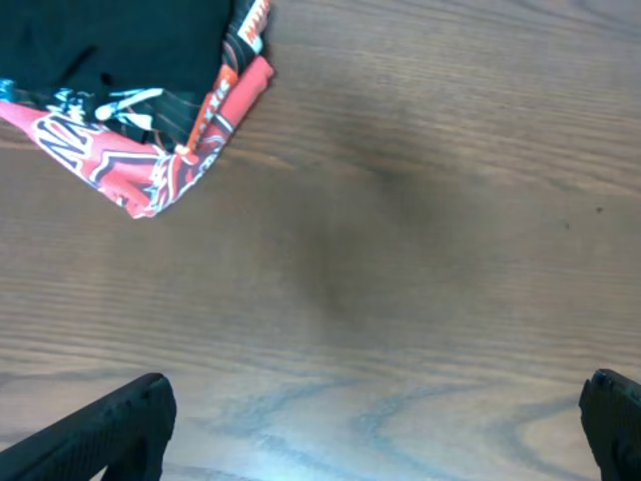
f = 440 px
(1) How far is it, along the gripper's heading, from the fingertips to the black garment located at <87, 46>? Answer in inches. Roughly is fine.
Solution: About 10 in, forward only.
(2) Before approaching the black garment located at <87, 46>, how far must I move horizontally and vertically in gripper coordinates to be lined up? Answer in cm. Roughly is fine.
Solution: Go 21 cm left and 6 cm up.
